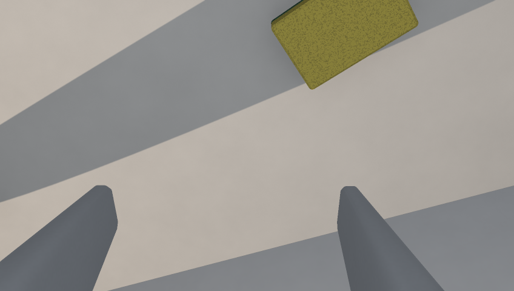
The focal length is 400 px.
Do we move right or left to line up with the sponge?
Answer:
Right
Along the line the hand is pointing, how far ahead of the fingertips does the sponge lie?
Answer:
Approx. 22.2 centimetres
how do i move the hand so it points straight at pixel 10,25, left/right and up/down
Answer:
Left by 20.5 centimetres, up by 1.0 centimetres
How far apart sideways are the gripper tips and pixel 480,170, and in what direction?
Answer:
Right by 23.5 centimetres
